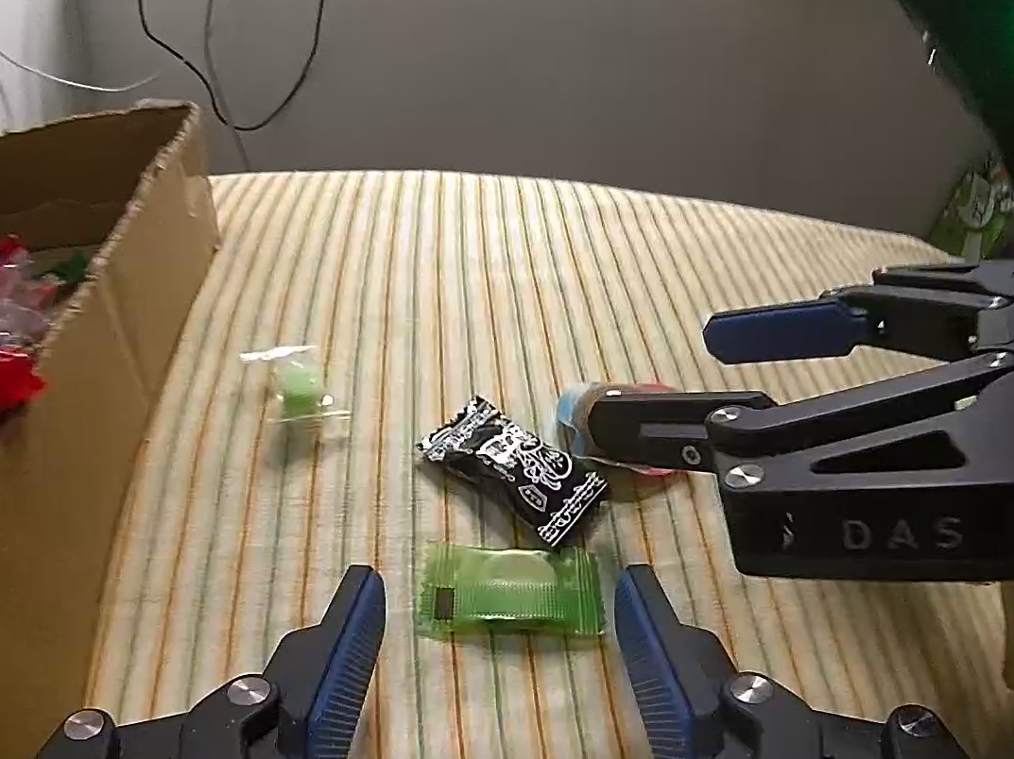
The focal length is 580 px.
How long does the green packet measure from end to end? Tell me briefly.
Roughly 0.047m at its longest.
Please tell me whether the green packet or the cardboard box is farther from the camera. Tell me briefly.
The cardboard box.
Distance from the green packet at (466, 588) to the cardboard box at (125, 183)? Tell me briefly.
approx 0.212m
